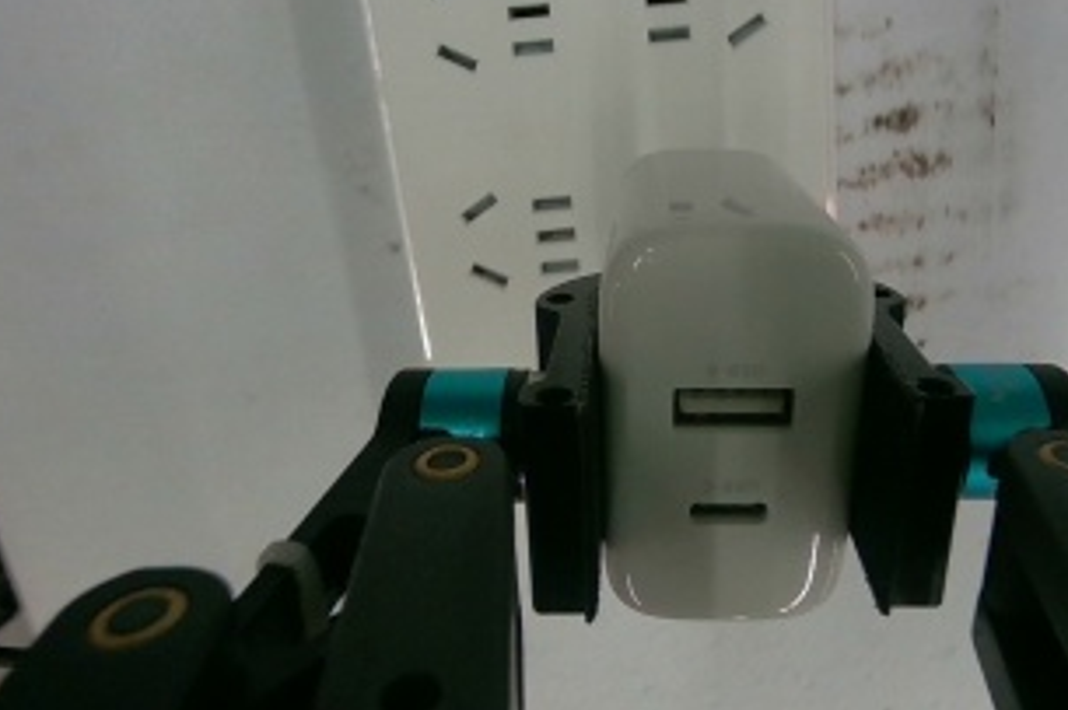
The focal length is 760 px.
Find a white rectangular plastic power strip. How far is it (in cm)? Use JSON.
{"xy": [600, 5], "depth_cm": 13.9}
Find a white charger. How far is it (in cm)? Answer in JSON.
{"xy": [733, 299], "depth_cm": 8.2}
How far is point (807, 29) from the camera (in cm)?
14.0
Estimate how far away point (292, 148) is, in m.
0.174
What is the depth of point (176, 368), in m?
0.189
